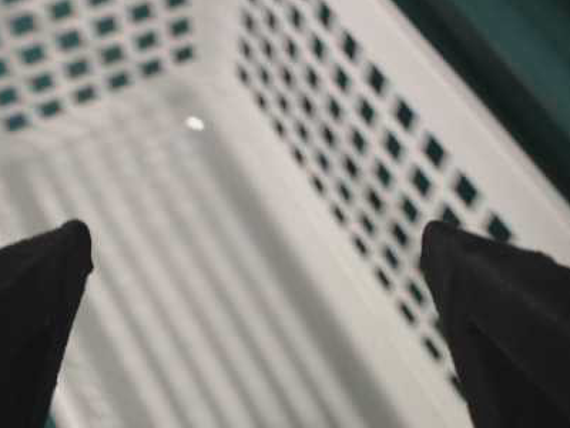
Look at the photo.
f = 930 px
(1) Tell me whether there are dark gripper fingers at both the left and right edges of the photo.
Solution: Yes, a dark finger is visible at each side.
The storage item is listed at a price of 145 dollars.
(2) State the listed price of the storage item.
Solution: The listed price is 145 dollars.
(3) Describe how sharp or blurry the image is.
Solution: The image is blurry and looks out of focus.
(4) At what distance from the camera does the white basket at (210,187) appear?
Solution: ~39 cm.
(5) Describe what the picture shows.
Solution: A close view into an empty-looking white basket with a grid of holes in its sides and a ridged bottom, with two dark gripper fingers at the left and right edges.
